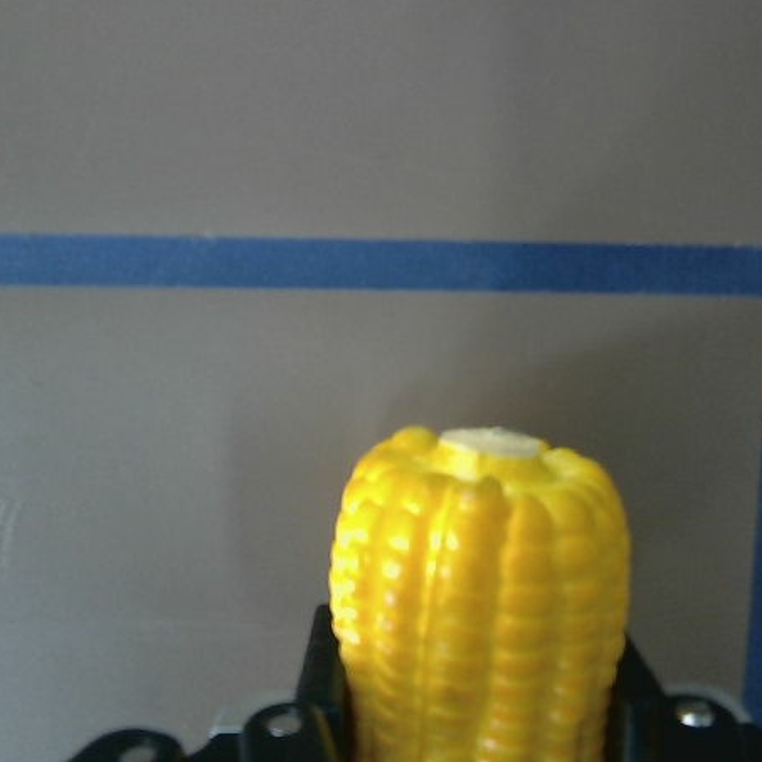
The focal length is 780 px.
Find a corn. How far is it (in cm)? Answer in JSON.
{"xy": [480, 576], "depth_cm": 11.7}
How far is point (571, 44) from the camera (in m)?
0.147
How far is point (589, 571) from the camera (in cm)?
11.8
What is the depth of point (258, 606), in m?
0.163
